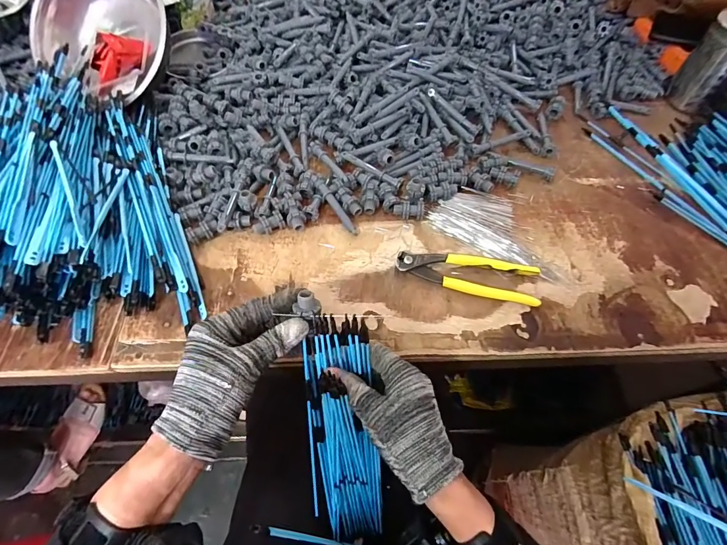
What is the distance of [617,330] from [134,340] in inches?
20.71

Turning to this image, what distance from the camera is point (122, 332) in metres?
0.43

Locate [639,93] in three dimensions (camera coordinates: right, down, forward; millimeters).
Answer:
(430, -280, 604)

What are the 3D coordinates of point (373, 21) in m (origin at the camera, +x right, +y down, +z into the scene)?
(0.018, -0.439, 0.678)

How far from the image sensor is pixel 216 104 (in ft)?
1.90

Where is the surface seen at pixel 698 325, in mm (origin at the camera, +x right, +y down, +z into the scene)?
(369, 58, 427)

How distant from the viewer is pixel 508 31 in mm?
672

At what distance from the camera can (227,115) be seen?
0.57 meters

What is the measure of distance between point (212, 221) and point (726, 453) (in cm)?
62.7

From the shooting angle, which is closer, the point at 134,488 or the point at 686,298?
the point at 134,488

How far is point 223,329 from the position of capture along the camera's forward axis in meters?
0.30

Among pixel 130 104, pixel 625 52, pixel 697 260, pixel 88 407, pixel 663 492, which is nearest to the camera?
pixel 663 492

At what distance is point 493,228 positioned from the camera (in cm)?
49.9

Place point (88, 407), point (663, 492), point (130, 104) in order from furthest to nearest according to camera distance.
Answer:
1. point (88, 407)
2. point (130, 104)
3. point (663, 492)

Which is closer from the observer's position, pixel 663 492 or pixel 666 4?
pixel 663 492

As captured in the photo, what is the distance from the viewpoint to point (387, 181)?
518mm

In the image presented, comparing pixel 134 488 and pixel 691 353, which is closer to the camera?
pixel 134 488

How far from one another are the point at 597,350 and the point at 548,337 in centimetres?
5.2

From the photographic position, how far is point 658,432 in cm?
43.9

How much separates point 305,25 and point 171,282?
1.659 feet

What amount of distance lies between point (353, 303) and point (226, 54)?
504 mm

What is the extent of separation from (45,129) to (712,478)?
2.670ft

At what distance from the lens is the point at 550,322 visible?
0.43 meters
